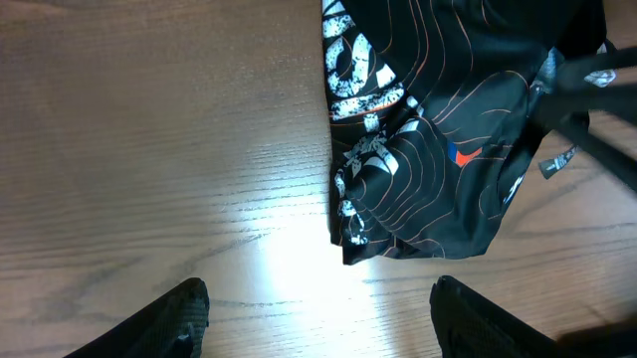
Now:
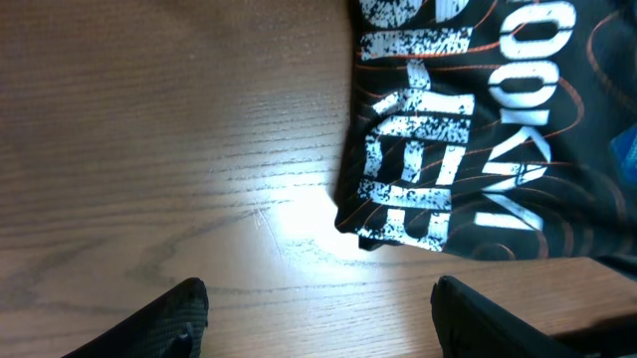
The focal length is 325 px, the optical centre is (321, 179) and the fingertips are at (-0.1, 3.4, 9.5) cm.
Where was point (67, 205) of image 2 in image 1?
[112, 231]
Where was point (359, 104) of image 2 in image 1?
[336, 152]
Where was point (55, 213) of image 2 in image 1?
[102, 237]
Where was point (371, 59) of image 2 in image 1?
[340, 119]
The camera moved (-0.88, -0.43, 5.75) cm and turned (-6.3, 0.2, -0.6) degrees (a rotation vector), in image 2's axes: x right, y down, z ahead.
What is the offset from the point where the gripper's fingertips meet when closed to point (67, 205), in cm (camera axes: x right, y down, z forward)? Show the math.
In image 1: (112, 231)
Lens distortion: small
Corrected for the turn = (112, 231) rotated by (6.3, -0.2, 0.6) degrees = (112, 193)
Parallax in x = 112 - 67 = 45 px
Pixels from centre = 112 - 321 = -209 px
Depth = (focal length · move right - pixels from centre · move ahead) / parallax = (325 · (-0.88) - (-209) · 5.75) / 45 = (-286 - (-1201.75)) / 45 = 915.75 / 45 = 20.4 cm
Right of the camera ≈ -16.2 cm
Down from the camera ≈ 1.7 cm
Offset = (right, down, depth) - fingertips = (-16.2, 1.7, 20.4) - (-0.1, 3.4, 9.5) = (-16.1, -1.7, 10.9) cm
Would closing now pinch that exact spot? no
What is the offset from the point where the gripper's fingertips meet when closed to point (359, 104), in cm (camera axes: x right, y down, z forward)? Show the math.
In image 1: (336, 152)
Lens distortion: small
Corrected for the turn = (336, 152) rotated by (6.3, -0.2, 0.6) degrees = (336, 116)
Parallax in x = 336 - 359 = -23 px
Pixels from centre = 336 - 321 = 15 px
Depth = (focal length · move right - pixels from centre · move ahead) / parallax = (325 · (-0.88) - 15 · 5.75) / (-23) = (-286 - 86.25) / (-23) = -372.25 / (-23) = 16.2 cm
Right of the camera = (x - centre x) · depth / focal length = (359 - 321) · 16.2 / 325 = 1.9 cm
Down from the camera = (y - centre y) · depth / focal length = (104 - 179) · 16.2 / 325 = -3.7 cm
Offset = (right, down, depth) - fingertips = (1.9, -3.7, 16.2) - (-0.1, 3.4, 9.5) = (2.0, -7.1, 6.7) cm
Would closing now pinch that exact spot? no
